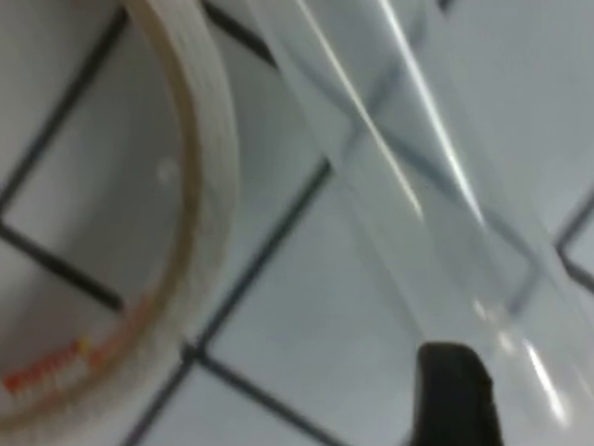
In this image, the depth of the spot at [556, 356] is roughly 6.6 inches.
The z-distance from the camera to the spot at [191, 48] is 5.4 inches.
The distance from the camera to the spot at [42, 416] is 5.9 inches.
Between the spot at [228, 140] and the spot at [566, 346], the nearer to the camera turns out to be the spot at [228, 140].
